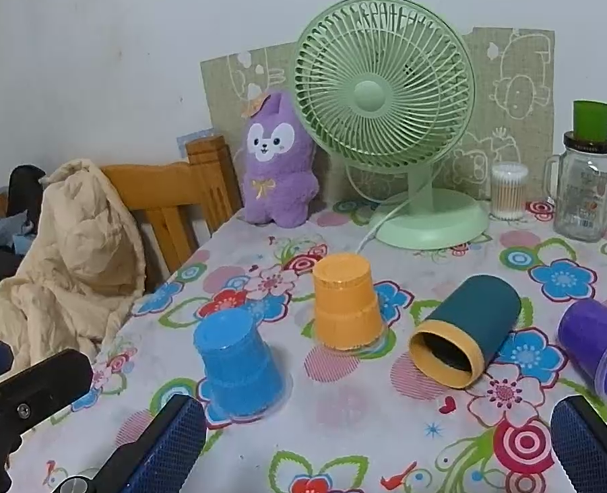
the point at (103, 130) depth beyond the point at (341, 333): 481 millimeters.
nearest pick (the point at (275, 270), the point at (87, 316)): The point at (275, 270).
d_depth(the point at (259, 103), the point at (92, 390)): 260 millimeters.
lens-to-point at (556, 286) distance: 405 millimeters.
